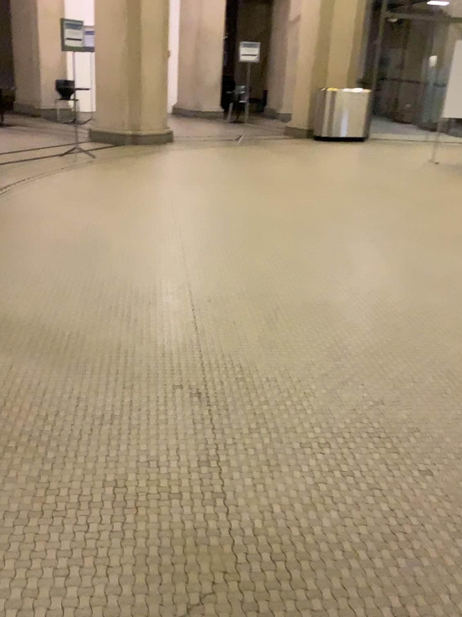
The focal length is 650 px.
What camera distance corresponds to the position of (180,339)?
3549 mm

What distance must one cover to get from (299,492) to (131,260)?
2.81 m

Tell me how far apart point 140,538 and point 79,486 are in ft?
1.14

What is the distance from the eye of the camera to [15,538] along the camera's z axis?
203 cm

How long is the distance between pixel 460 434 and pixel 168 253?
279 centimetres

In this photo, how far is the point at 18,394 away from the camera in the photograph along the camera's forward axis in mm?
2867

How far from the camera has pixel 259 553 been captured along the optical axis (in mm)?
2045

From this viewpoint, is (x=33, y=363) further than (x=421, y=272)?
No

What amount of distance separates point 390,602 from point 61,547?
1.01 meters

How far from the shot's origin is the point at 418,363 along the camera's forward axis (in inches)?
136

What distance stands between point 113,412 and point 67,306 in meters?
1.30

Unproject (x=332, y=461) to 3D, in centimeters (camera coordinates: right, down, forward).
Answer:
(40, 60, 255)

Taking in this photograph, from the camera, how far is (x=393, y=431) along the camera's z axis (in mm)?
2795

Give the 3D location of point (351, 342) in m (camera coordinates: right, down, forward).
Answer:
(0.68, 0.19, 3.67)

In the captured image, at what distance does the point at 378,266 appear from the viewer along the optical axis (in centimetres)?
502

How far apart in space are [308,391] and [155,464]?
0.94m

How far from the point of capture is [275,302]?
13.7ft

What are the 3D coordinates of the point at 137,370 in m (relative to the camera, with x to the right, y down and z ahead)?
(-0.46, 0.30, 3.17)

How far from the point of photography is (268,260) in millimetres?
4993
